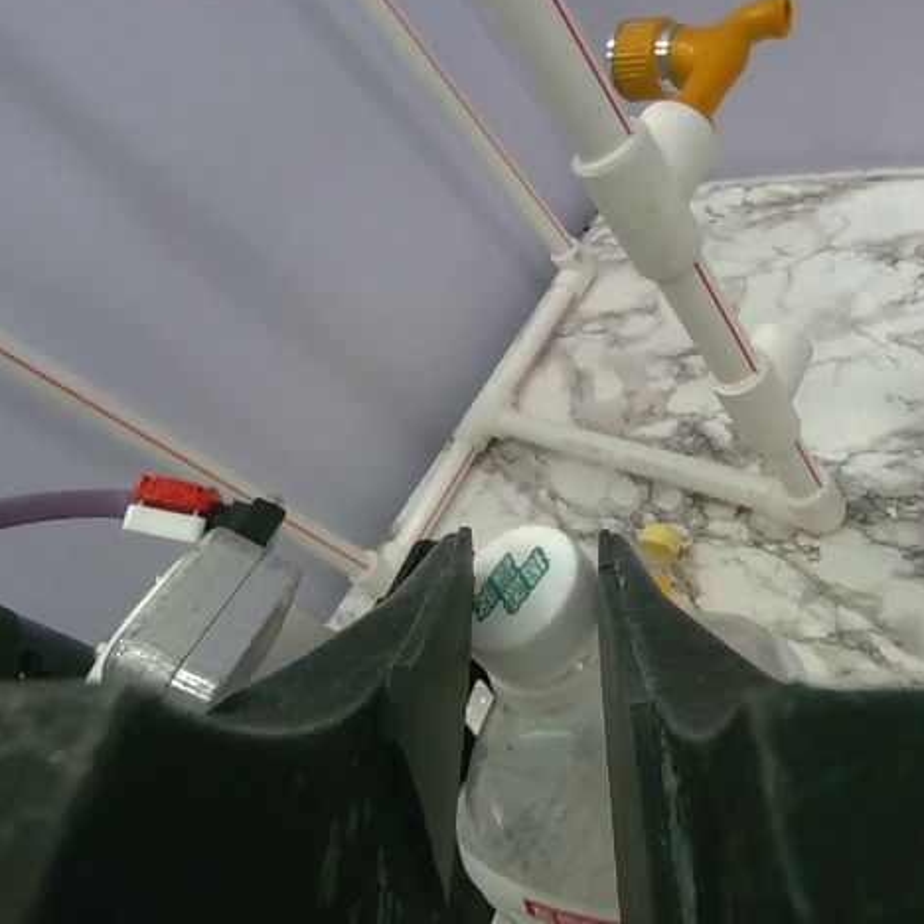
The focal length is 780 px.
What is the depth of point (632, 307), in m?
0.778
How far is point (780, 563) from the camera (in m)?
0.538
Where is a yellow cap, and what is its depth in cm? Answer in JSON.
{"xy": [660, 539], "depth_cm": 56.5}
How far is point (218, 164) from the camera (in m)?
0.645
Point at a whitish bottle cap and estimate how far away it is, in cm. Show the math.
Position in the image: (534, 626)
Edges: (533, 690), (538, 528)
Span in the image = sqrt((538 - 533)^2 + (690 - 528)^2) = 162 px
Real span ≈ 3.1 cm
Distance from the camera = focal length * real span / span in the image = 780 * 3.1 / 162 = 14.9 cm
